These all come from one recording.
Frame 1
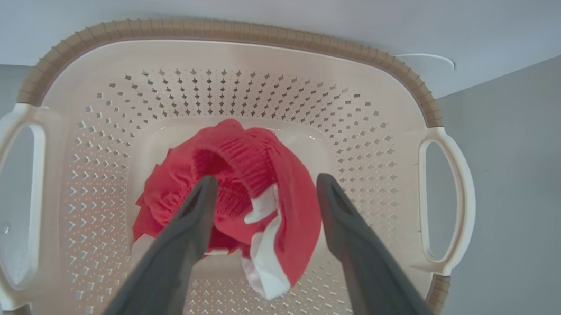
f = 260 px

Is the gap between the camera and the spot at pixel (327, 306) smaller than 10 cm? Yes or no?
No.
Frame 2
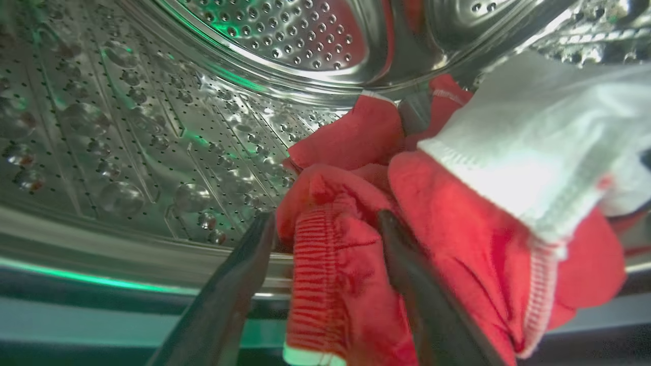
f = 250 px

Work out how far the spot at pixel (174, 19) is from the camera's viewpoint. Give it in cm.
27.0
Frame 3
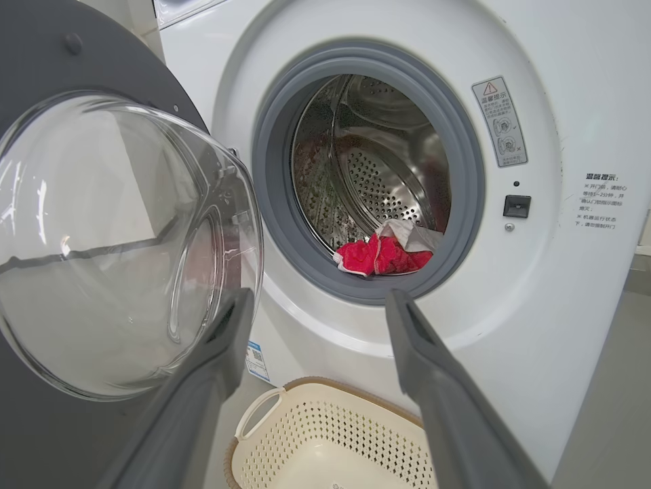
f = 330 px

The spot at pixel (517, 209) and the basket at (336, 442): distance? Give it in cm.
51.6
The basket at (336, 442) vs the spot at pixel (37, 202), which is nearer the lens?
spot at pixel (37, 202)
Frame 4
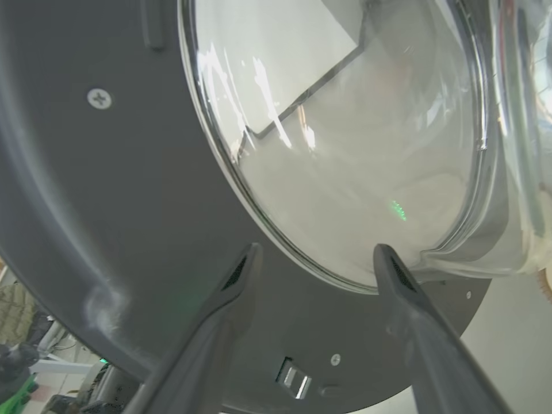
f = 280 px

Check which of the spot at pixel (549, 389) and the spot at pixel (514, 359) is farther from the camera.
spot at pixel (514, 359)
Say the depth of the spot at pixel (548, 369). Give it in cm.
37.0
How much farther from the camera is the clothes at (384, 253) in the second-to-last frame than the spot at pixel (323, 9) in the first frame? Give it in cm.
36.2
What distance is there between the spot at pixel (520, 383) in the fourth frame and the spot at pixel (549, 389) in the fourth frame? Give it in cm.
4.1
